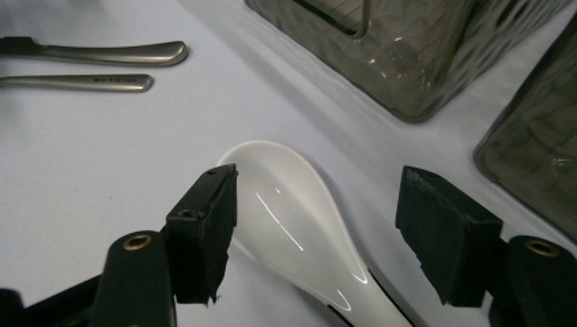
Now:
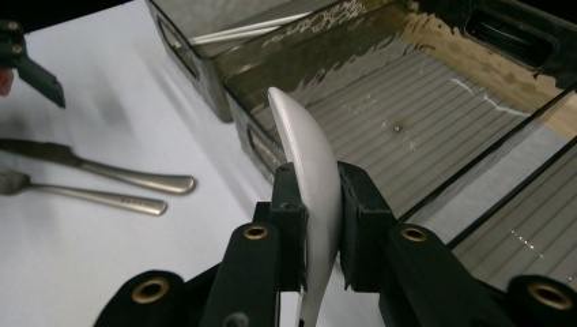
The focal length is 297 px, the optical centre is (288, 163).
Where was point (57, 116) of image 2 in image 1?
[19, 10]
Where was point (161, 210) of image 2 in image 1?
[145, 85]
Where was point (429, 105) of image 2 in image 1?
out of view
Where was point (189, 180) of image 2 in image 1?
[178, 46]
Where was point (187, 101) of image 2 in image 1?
out of view
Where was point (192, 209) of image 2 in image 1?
[186, 78]
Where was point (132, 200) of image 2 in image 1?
[108, 79]
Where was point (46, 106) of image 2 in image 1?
[3, 2]
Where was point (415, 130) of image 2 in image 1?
out of view
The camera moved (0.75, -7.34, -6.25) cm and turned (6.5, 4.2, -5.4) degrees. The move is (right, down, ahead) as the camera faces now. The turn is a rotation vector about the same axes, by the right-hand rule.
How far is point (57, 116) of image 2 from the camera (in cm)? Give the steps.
Match in image 1: (19, 10)
Lens distortion: small
Without the rotation = (19, 10) rotated by (-6.5, -4.2, 5.4) degrees = (8, 16)
Shift in y = 16 - 116 = -100 px
Pixels from centre = 16 - 163 = -147 px
Depth = (focal length * move down - pixels from centre * move ahead) / shift = (297 * (-7.34) - (-147) * (-6.25)) / (-100) = (-2179.98 - 918.75) / (-100) = -3098.73 / (-100) = 31.0 cm
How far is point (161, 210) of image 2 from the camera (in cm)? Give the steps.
Match in image 1: (145, 85)
Lens distortion: small
Without the rotation = (145, 85) rotated by (-6.5, -4.2, 5.4) degrees = (128, 104)
Shift in y = 104 - 210 = -106 px
Pixels from centre = 104 - 163 = -59 px
Depth = (focal length * move down - pixels from centre * move ahead) / shift = (297 * (-7.34) - (-59) * (-6.25)) / (-106) = (-2179.98 - 368.75) / (-106) = -2548.73 / (-106) = 24.0 cm
